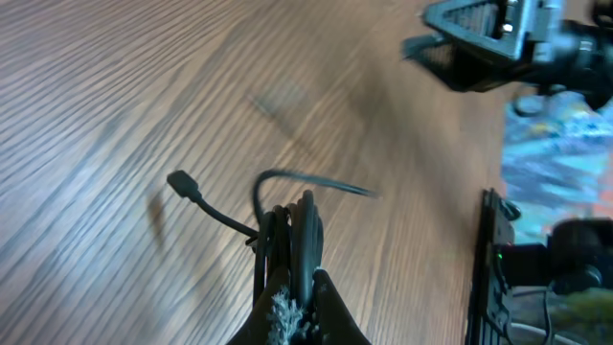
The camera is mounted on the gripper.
Operator: From where this photo was taken, how far away is the point at (480,196)?
Robot: 22.6 inches
Operator: What distance separates the point at (529,236) from the camera?
Robot: 43.7 inches
Operator: Based on this photo, what's the distance between the point at (509,249) and the point at (502,262)?
Robot: 0.8 inches
Operator: Let me know the depth of the point at (502,262).
Robot: 18.3 inches
Operator: Now determine: the point at (169,271) or the point at (509,249), which is farther from the camera?
Robot: the point at (509,249)
Operator: Tell me how far it is between the point at (169,271) and the small black plug located at (180,182).
Robot: 2.6 inches
